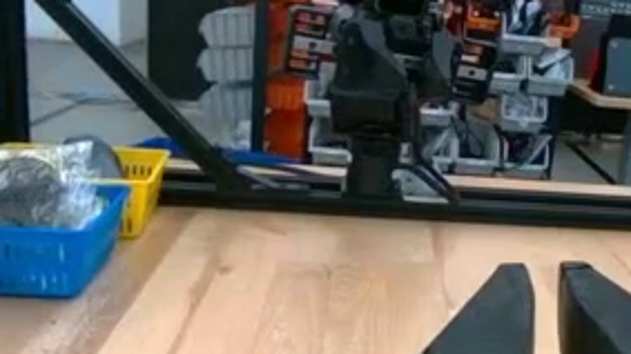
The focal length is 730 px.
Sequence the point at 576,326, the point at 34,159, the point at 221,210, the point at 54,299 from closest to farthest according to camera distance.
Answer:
1. the point at 576,326
2. the point at 54,299
3. the point at 34,159
4. the point at 221,210

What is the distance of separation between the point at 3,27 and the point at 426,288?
46.1cm

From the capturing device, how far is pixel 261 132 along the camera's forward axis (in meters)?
2.873

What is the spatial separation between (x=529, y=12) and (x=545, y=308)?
5.945 ft

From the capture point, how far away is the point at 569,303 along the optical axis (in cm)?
8.8

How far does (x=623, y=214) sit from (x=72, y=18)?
23.03 inches

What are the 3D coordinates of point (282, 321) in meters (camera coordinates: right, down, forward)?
(-0.021, 0.104, 0.536)

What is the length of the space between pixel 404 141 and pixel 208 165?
20.0 cm

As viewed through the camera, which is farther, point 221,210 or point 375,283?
point 221,210

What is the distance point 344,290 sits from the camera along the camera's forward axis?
585mm

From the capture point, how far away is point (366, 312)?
548mm

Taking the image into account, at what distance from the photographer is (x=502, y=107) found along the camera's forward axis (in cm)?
225.4

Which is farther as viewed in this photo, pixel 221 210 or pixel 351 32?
pixel 221 210

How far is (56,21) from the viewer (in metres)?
0.732

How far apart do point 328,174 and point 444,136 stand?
151.8 cm

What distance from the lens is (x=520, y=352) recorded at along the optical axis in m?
0.072

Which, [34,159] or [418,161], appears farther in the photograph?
[418,161]

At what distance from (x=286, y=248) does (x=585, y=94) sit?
5.833ft

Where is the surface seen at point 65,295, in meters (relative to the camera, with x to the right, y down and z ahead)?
(-0.173, 0.085, 0.564)

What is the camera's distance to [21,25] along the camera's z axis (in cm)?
74.7

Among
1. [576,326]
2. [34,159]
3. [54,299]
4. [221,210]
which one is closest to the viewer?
[576,326]

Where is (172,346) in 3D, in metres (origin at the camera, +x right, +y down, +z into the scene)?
(-0.089, 0.111, 0.502)

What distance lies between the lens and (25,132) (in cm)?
77.7
